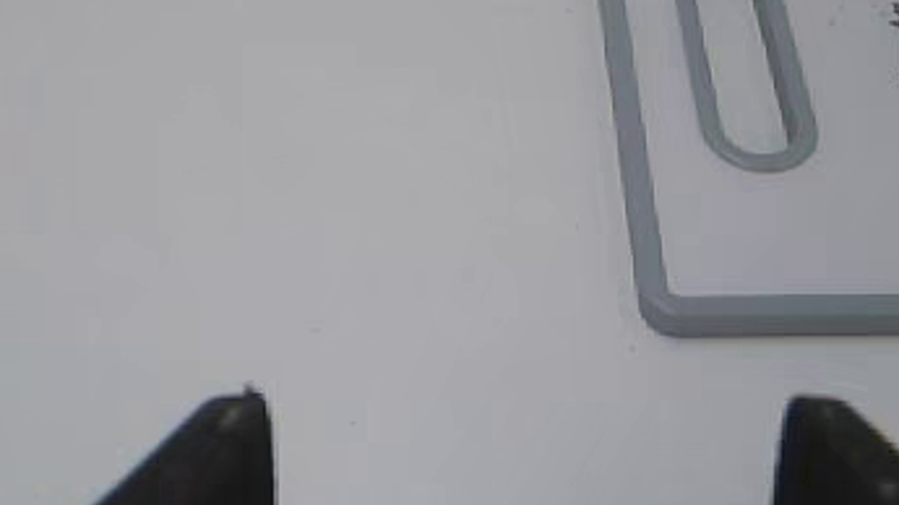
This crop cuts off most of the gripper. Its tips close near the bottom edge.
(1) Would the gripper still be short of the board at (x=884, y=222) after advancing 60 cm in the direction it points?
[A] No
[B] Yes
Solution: [A]
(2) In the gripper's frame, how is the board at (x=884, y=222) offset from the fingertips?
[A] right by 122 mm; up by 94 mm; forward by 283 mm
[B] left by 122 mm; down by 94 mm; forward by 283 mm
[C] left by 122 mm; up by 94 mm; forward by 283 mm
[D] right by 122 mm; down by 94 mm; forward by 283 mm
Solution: [D]
